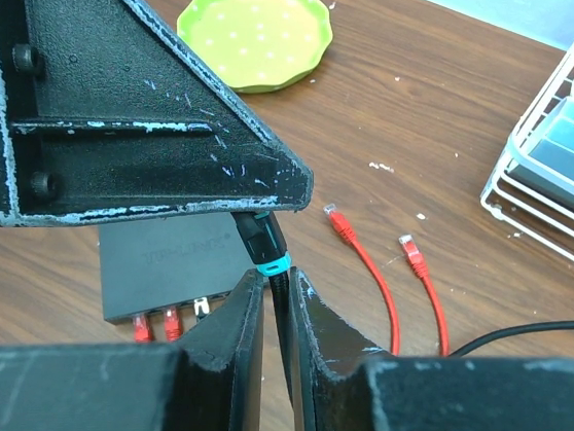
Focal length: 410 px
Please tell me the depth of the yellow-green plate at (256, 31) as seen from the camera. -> Close to 20.7 inches.
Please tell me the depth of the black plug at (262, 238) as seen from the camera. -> Close to 5.1 inches.
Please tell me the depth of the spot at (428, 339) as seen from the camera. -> Close to 14.4 inches.
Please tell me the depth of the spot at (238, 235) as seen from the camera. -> Close to 15.2 inches.
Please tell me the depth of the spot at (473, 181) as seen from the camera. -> Close to 17.2 inches.
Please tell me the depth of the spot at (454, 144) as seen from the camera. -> Close to 18.1 inches.
